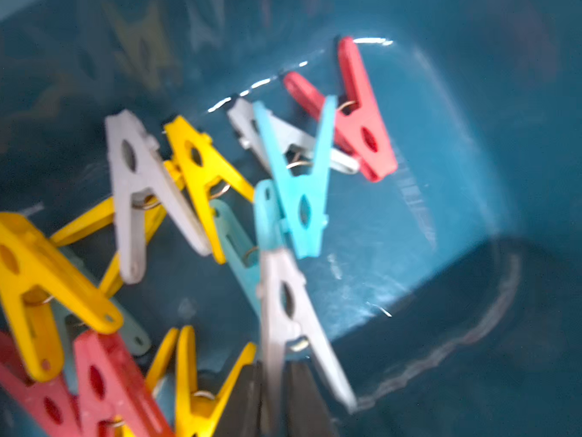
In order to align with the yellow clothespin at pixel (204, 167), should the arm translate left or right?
left

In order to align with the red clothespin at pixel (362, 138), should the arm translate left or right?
right

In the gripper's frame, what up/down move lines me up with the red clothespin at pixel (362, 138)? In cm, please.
up by 6.0 cm

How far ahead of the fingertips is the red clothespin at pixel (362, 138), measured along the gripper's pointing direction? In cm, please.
5.9 cm

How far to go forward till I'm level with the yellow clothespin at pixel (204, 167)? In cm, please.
4.7 cm

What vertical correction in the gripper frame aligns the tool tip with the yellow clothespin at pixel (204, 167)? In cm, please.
up by 5.2 cm

